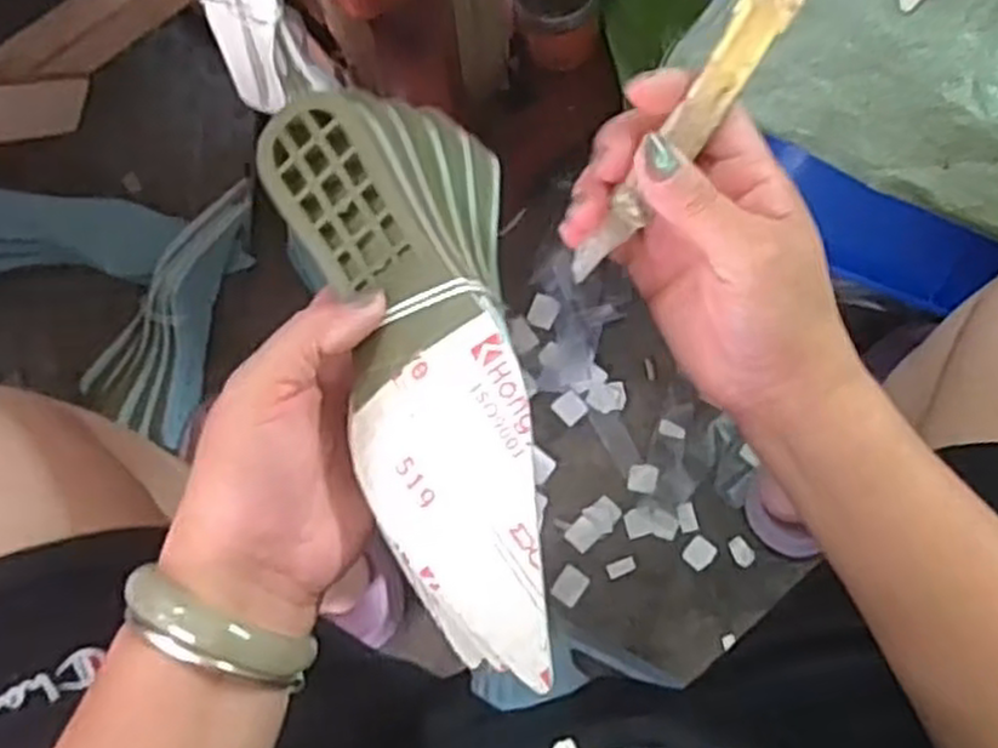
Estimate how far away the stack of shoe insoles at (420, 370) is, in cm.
35.2
